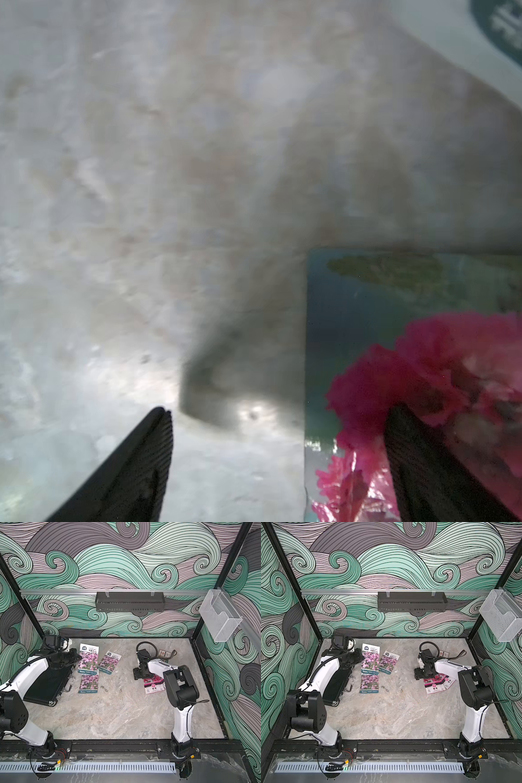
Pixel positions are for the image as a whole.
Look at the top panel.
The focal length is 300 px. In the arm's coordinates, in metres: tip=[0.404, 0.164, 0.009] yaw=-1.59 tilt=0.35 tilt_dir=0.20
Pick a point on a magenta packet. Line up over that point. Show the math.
Magenta packet: pixel (486, 380)
Going straight down, the gripper lands at: (274, 412)
Gap right in the picture: about 0.062 m
Gap up in the picture: about 0.017 m
Picture right, in the arm's axes = (cos(yaw), sin(yaw)) = (cos(-1.59), sin(-1.59)) = (-0.019, -1.000)
Picture up, in the arm's axes = (-sin(yaw), cos(yaw)) = (1.000, -0.019)
Move = gap right * picture right + gap up * picture up = 0.062 * (-0.019, -1.000) + 0.017 * (1.000, -0.019) = (0.016, -0.062) m
Target = tip + move = (0.404, 0.164) + (0.016, -0.062) = (0.420, 0.102) m
Distance to move = sqrt(0.016^2 + (-0.062)^2) = 0.064 m
Lined up before moving (within 0.02 m)? 0.064 >= 0.02, so no
